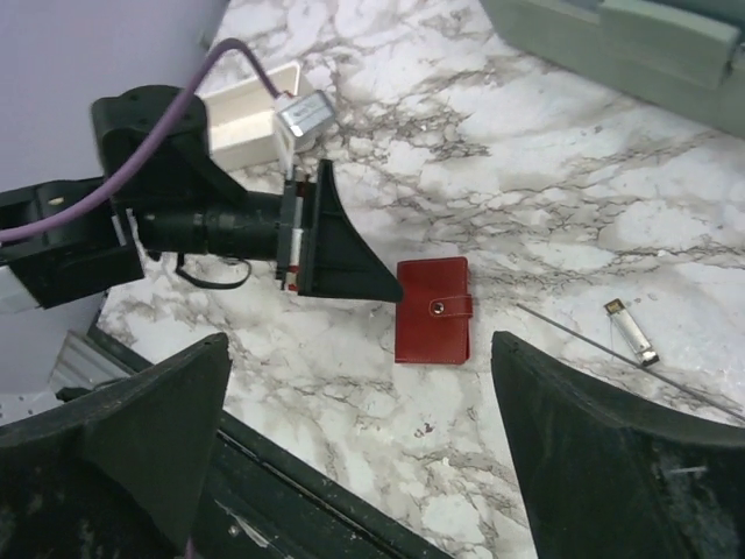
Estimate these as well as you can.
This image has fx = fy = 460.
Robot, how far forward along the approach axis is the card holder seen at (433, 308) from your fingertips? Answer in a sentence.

Measured along the approach axis, the fingertips are short of the card holder seen at (433, 308) by 18.8cm.

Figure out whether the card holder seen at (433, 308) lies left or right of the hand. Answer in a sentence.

To grasp the card holder seen at (433, 308), the jaws have to slide right.

